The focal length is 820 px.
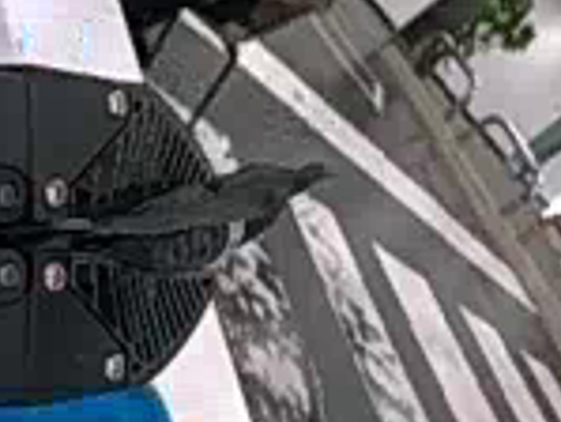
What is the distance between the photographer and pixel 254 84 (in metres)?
4.14

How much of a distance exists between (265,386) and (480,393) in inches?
73.74

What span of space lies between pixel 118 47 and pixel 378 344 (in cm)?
250.1

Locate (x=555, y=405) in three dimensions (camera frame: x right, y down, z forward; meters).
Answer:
(1.775, 1.270, 5.065)

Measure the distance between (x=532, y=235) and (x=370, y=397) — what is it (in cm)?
500.8

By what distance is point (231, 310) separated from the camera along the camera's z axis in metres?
2.43

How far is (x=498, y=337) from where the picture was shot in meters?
5.04

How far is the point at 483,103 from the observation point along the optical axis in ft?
24.80

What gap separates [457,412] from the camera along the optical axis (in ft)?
11.04

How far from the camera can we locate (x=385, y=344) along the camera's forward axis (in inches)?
127.15

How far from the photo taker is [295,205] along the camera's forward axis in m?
3.49

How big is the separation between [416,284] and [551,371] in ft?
7.14

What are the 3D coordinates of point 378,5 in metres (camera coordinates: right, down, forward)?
(0.925, -1.907, 7.638)

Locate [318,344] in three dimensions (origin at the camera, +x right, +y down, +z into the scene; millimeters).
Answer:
(133, 444, 2745)

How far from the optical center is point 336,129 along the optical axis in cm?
501.7

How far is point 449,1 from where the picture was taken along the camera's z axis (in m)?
7.48
